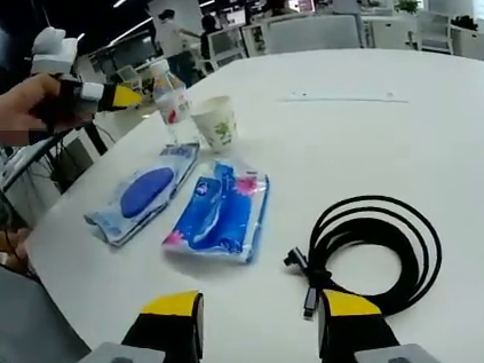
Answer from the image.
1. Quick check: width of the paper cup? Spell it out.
Fifty-nine millimetres.
